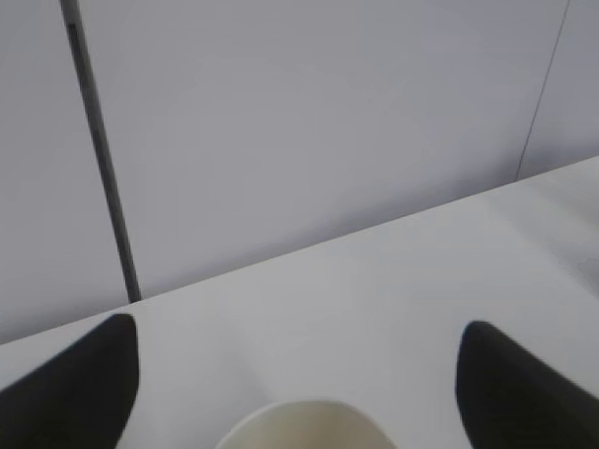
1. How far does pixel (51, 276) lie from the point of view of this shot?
308 mm
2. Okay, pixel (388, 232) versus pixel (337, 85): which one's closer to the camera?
pixel (337, 85)
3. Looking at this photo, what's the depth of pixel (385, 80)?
359 mm
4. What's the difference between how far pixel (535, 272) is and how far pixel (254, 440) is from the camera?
192 mm
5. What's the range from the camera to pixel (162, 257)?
340 mm
